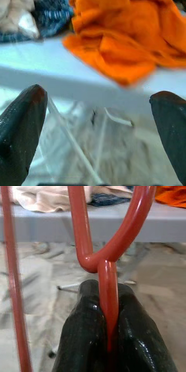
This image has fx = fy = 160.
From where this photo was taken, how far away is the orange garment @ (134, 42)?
23.7 centimetres
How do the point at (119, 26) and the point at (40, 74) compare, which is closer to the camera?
the point at (40, 74)
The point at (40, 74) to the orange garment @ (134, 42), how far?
14.0 centimetres
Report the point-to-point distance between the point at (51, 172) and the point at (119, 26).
80.6 centimetres
